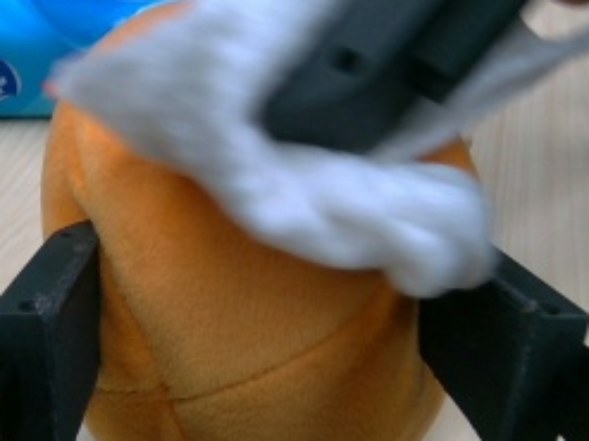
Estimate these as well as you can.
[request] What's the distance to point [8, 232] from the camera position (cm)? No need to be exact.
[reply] approx. 23 centimeters
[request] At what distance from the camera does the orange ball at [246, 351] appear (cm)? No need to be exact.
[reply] approx. 7 centimeters
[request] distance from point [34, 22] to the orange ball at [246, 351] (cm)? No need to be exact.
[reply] approx. 24 centimeters
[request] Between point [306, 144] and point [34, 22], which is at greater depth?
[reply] point [34, 22]
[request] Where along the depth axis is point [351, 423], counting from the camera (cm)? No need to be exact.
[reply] approx. 8 centimeters
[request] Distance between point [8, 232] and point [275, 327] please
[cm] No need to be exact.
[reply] approx. 20 centimeters
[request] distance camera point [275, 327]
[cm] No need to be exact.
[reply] approx. 8 centimeters
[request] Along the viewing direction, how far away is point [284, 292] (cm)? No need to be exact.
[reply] approx. 8 centimeters
